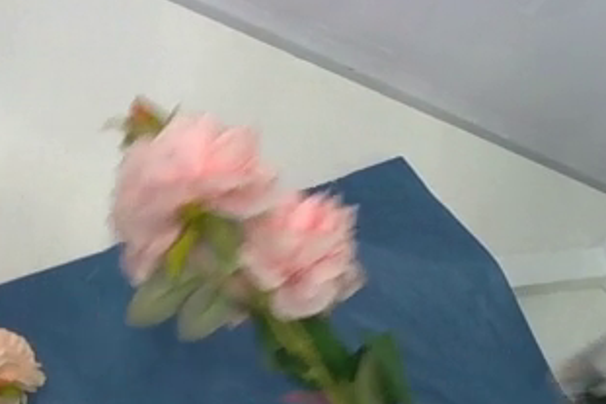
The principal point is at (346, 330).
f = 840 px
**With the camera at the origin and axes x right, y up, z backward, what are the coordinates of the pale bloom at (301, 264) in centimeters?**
(-1.9, 2.8, -35.7)

